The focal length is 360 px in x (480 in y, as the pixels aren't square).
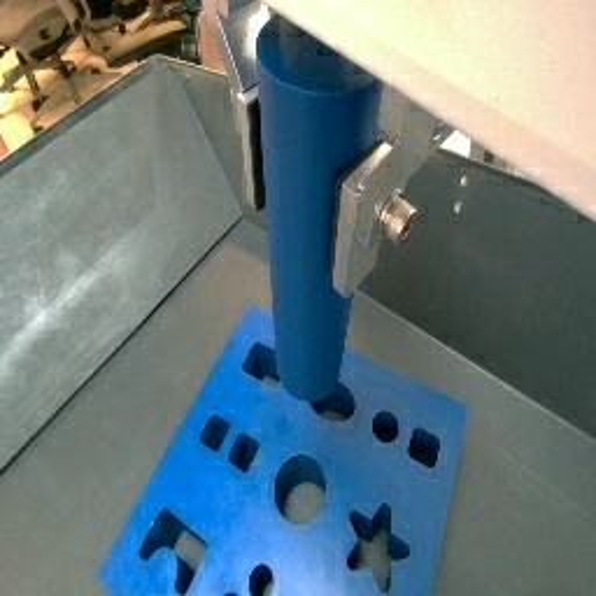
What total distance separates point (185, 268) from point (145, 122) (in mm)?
165

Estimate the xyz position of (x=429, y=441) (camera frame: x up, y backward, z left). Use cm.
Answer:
(-9.2, -30.8, -11.7)

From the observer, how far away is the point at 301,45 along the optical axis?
0.339 feet

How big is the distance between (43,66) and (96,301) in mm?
2687

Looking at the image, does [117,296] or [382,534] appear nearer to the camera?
[382,534]

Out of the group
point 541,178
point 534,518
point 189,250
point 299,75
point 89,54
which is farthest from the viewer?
point 89,54

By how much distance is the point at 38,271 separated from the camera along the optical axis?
0.43 metres

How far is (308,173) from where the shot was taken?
4.44 inches

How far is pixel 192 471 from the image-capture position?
0.31 m

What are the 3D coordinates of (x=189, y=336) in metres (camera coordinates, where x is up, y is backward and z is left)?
(-0.036, -0.453, 0.127)

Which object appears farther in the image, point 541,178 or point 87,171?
point 87,171

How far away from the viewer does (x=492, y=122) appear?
0.06 meters

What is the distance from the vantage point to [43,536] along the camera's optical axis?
1.162 ft

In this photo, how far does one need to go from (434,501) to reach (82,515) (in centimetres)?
33.1

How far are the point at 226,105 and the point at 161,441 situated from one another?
1.083ft

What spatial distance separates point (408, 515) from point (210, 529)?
0.506ft

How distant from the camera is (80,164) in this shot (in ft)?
1.52

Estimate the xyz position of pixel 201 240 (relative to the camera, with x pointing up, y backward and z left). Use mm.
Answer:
(61, -518, 128)

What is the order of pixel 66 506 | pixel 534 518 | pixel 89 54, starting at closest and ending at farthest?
pixel 534 518, pixel 66 506, pixel 89 54

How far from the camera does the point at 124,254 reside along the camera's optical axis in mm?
472

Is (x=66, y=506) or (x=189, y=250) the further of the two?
(x=189, y=250)

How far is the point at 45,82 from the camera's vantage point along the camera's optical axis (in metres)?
2.44

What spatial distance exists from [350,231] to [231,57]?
2.22 inches
